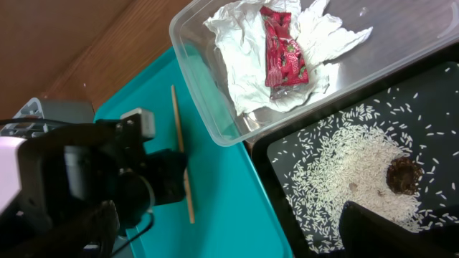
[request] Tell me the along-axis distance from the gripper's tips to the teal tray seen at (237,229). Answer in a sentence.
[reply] The remaining forward travel before the fingers are even with the teal tray seen at (237,229) is 0.195 meters.
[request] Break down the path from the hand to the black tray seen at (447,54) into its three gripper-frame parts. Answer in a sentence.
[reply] To bring the fingertips to the black tray seen at (447,54), the gripper must move 0.243 meters to the right, 0.039 meters up and 0.197 meters forward.
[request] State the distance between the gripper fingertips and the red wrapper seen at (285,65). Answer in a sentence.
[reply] The distance from the fingertips to the red wrapper seen at (285,65) is 0.236 meters.
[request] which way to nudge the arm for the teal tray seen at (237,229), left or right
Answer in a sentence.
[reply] To bring the tool in line with the teal tray seen at (237,229), nudge it right.
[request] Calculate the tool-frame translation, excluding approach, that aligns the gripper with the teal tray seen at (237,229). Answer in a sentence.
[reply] To center the teal tray seen at (237,229) on the tool axis, the gripper moves 0.014 meters to the right and 0.227 meters down.
